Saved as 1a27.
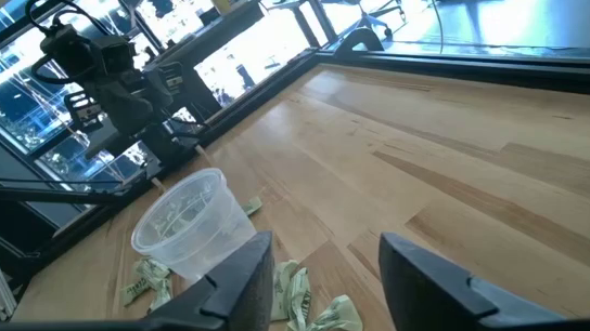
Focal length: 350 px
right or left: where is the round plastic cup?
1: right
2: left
2: left
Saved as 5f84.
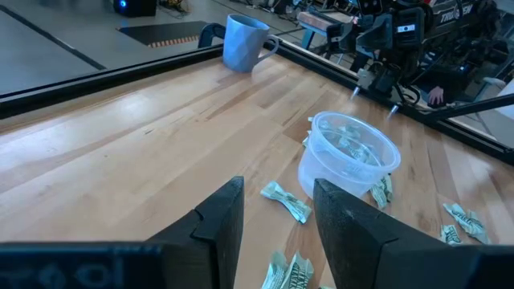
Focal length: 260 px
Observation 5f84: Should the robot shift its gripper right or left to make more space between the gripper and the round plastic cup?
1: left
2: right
1: left
